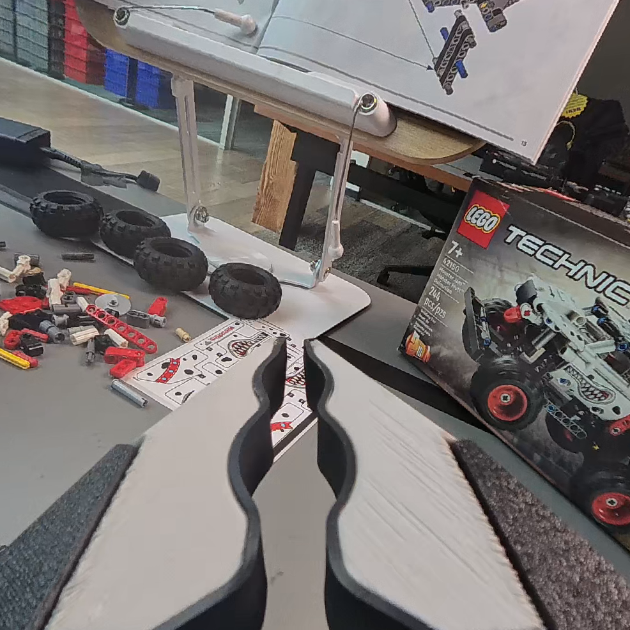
Operator: Give the depth of the spot at pixel (x=429, y=312) relative to the camera. Measure in m. Leave out the unit.
Robot: 0.394
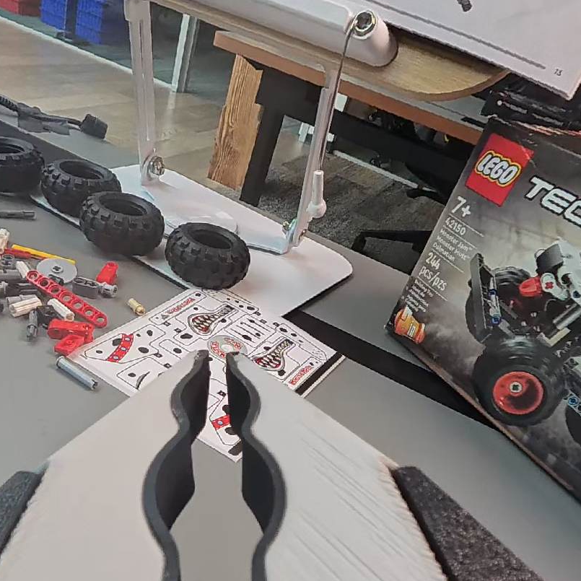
Operator: Give the depth of the spot at pixel (x=24, y=310) relative to the camera. Measure in m. Leave out the unit.
Robot: 0.300
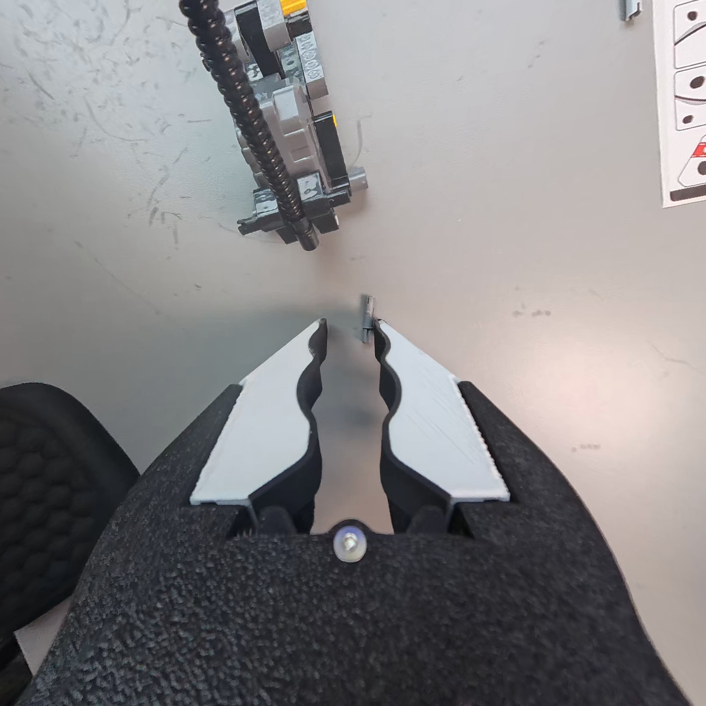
Operator: Give the depth of the spot at pixel (x=601, y=311) relative to the camera. Measure in m. Leave out the unit.
Robot: 0.143
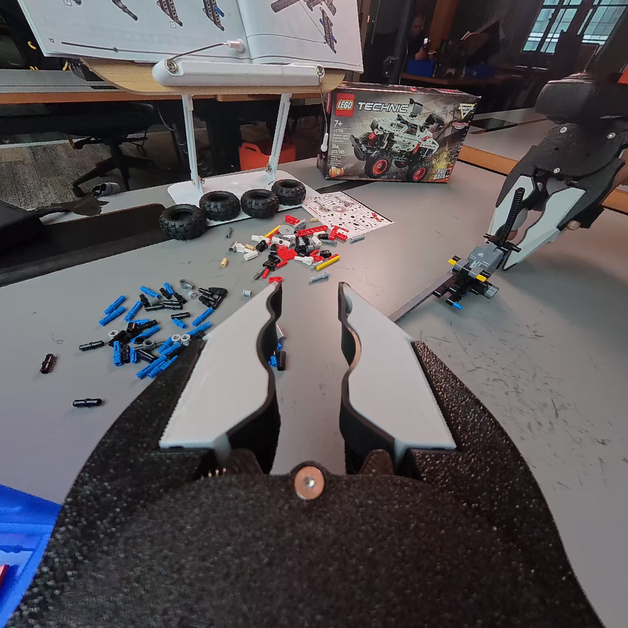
Operator: Give the depth of the spot at pixel (x=394, y=508) relative to the camera. Measure in m. Leave out the unit.
Robot: 0.048
